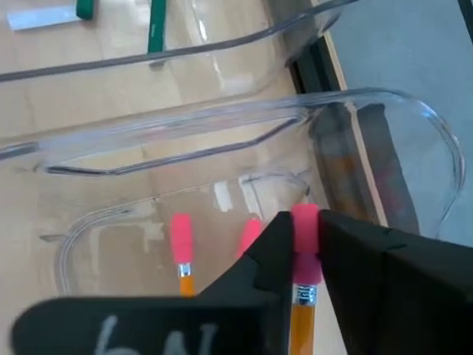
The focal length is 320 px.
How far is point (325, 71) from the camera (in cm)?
20.1
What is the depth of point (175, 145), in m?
0.18
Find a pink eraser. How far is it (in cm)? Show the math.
Location: (181, 220)
Edge pixels: (179, 213), (181, 262)
Span in pixels = √((181 − 179)² + (262 − 213)²) = 49 px
Physical span ≈ 2.7 cm
Distance from the camera = focal length × physical span / span in pixels = 320 × 2.7 / 49 = 17.6 cm
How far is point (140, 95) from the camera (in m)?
0.18
